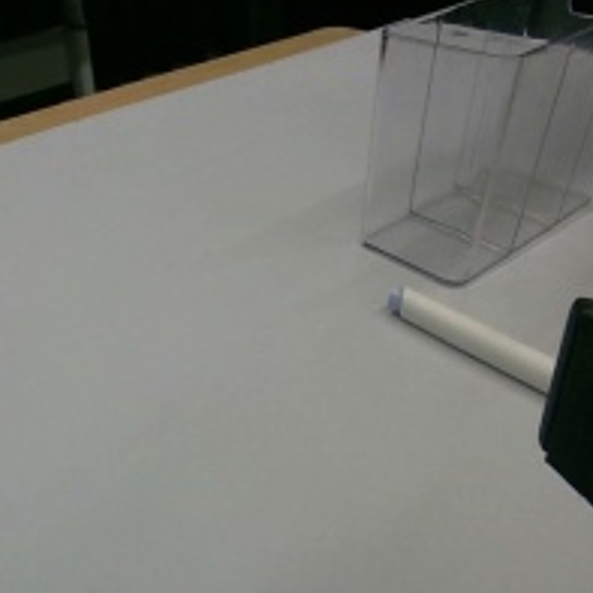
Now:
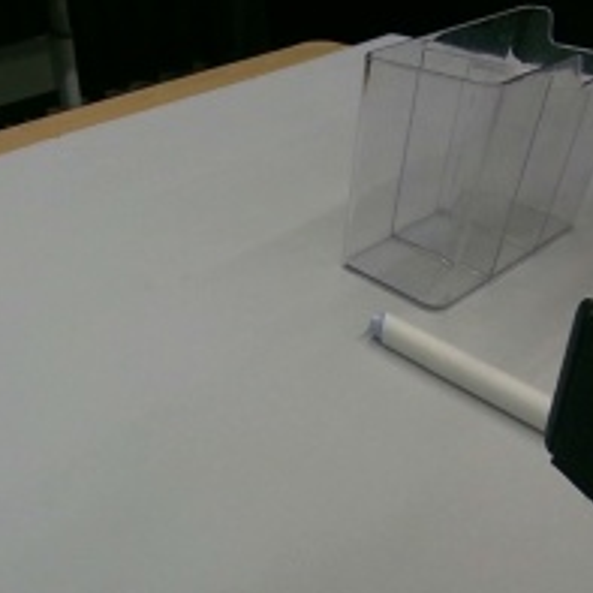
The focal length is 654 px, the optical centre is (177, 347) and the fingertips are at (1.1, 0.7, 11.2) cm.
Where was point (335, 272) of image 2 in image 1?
[353, 250]
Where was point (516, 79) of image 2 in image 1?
[534, 52]
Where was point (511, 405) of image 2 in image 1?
[533, 378]
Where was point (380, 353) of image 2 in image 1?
[401, 328]
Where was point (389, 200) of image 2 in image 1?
[407, 177]
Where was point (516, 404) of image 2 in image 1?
[538, 377]
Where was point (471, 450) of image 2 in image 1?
[492, 421]
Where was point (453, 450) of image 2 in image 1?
[474, 421]
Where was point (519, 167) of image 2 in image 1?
[538, 142]
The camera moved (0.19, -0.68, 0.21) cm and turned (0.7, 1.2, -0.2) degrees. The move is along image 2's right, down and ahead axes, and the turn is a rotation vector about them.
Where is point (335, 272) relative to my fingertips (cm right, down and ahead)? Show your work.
In image 1: (353, 250)
Lens distortion: small
Without the rotation = (353, 250) rotated by (-0.7, -1.2, 0.2) degrees = (338, 259)
Shift in y = 259 - 272 = -13 px
Pixels from centre = 259 - 347 = -88 px
Depth = (focal length * move down - pixels from centre * move ahead) / shift = (654 * (-0.68) - (-88) * 0.21) / (-13) = (-444.72 - (-18.48)) / (-13) = -426.24 / (-13) = 32.8 cm
Right of the camera = (x - centre x) * depth / focal length = (335 - 177) * 32.8 / 654 = 7.9 cm
Down from the camera = (y - centre y) * depth / focal length = (272 - 347) * 32.8 / 654 = -3.8 cm
Offset = (right, down, depth) - fingertips = (7.9, -3.8, 32.8) - (1.1, 0.7, 11.2) = (6.8, -4.5, 21.6) cm
Between the fingers? no
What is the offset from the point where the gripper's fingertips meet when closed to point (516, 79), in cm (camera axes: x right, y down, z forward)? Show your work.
In image 1: (534, 52)
Lens distortion: small, but the shift is too small to rely on once the turn is undone
Depth ≈ 23.7 cm
Right of the camera = (x - centre x) * depth / focal length = (516 - 177) * 23.7 / 654 = 12.3 cm
Down from the camera = (y - centre y) * depth / focal length = (79 - 347) * 23.7 / 654 = -9.7 cm
Offset = (right, down, depth) - fingertips = (12.3, -9.7, 23.7) - (1.1, 0.7, 11.2) = (11.2, -10.4, 12.5) cm
Between the fingers? no
